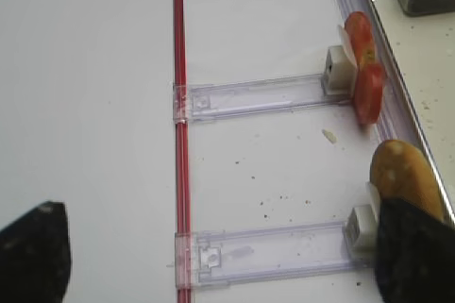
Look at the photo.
- camera range to the tomato slice seen at (x=371, y=76): 335 millimeters
- the tomato slice seen at (x=371, y=76) side-to-side offset: Right by 111 millimeters
